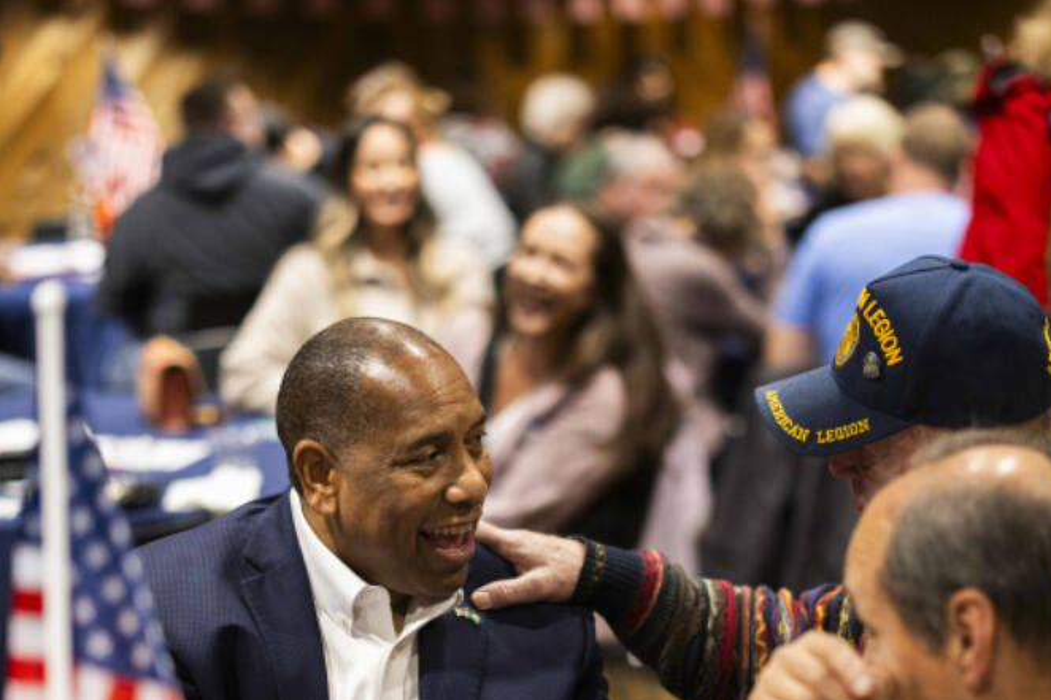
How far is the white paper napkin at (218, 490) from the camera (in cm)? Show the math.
Edges: (162, 508), (262, 472)
Actual size: about 24.7 cm
Size in pixels = sqrt((262 - 162)^2 + (508 - 472)^2) = 106 px
Focal length: about 1970 px
Depth = focal length * actual size / size in pixels = 1970 * 24.7 / 106 = 459.0 cm
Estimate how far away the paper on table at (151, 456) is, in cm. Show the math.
Edges: (100, 453), (210, 452)
Actual size: about 27.9 cm
Size in pixels = sqrt((210 - 100)^2 + (453 - 452)^2) = 110 px
Depth = focal length * actual size / size in pixels = 1970 * 27.9 / 110 = 499.7 cm
